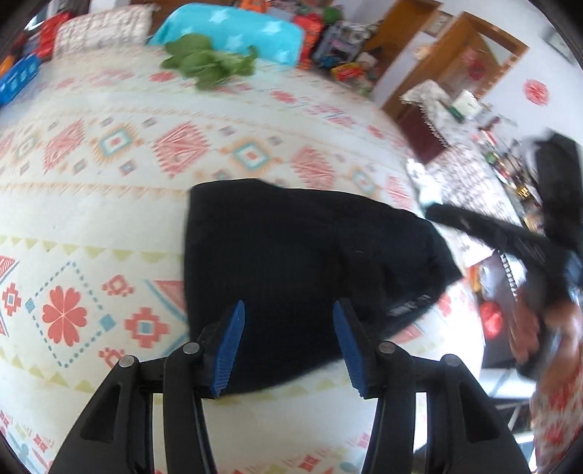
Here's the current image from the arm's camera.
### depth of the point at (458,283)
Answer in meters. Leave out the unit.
0.358

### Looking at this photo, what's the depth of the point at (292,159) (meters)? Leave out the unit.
0.307

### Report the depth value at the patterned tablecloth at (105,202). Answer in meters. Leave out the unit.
0.171

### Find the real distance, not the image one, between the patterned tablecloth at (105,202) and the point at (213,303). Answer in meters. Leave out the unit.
0.154

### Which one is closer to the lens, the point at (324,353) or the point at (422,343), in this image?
point at (324,353)

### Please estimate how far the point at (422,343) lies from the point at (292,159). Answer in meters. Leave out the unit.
0.314

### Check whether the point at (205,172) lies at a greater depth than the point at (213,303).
yes

